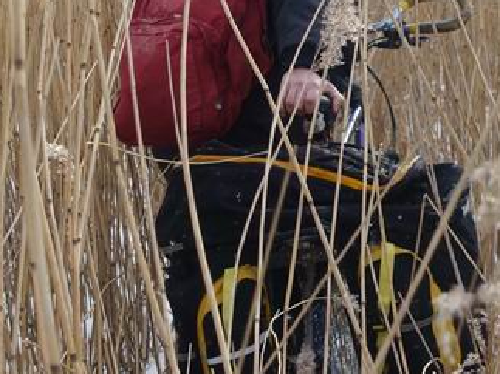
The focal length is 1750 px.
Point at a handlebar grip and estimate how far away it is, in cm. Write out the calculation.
Position in the image: (443, 22)
Endpoints: (401, 11), (471, 5)
Size in pixels = sqrt((471 - 401)^2 + (11 - 5)^2) = 70 px
Actual size ≈ 12.1 cm
Depth = focal length * actual size / size in pixels = 1750 * 12.1 / 70 = 302.5 cm
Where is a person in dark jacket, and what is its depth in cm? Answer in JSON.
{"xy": [291, 85], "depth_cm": 299.0}
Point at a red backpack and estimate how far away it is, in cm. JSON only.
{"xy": [211, 23], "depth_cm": 301.6}
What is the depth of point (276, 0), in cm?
305.9
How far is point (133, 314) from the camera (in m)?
3.574
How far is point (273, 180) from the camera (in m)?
3.044
